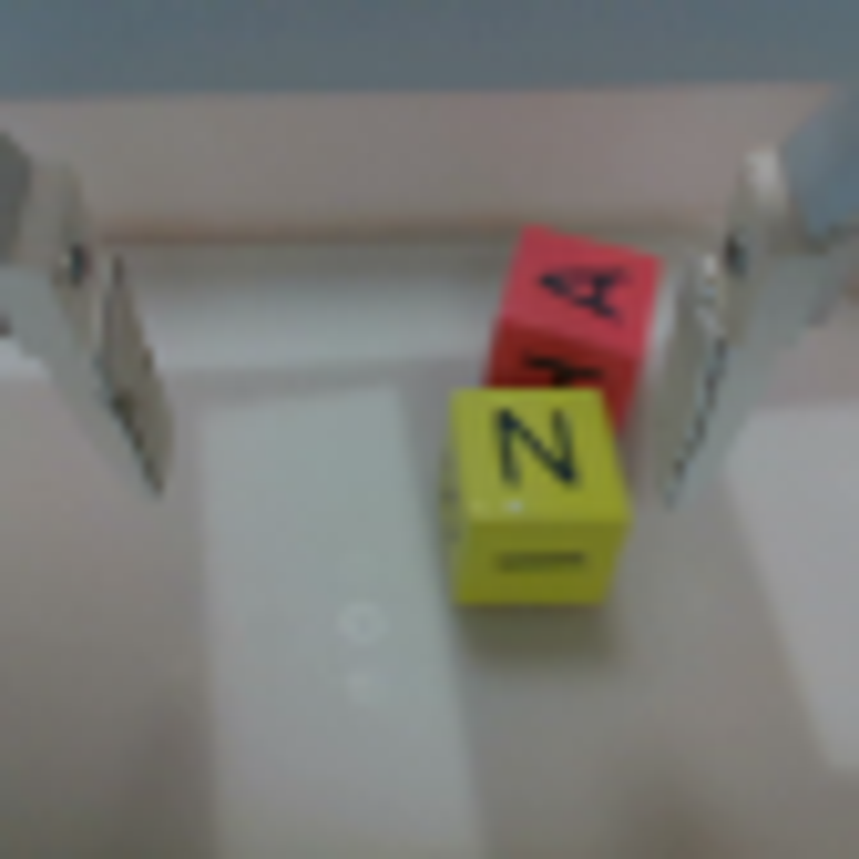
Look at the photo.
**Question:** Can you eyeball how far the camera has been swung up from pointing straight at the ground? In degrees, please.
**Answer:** 36 degrees.

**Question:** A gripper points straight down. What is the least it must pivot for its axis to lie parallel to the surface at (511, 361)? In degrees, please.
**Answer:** 7 degrees.

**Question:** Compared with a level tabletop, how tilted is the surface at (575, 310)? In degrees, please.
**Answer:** 2 degrees.

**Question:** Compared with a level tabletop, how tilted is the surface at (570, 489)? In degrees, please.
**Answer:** 2 degrees.

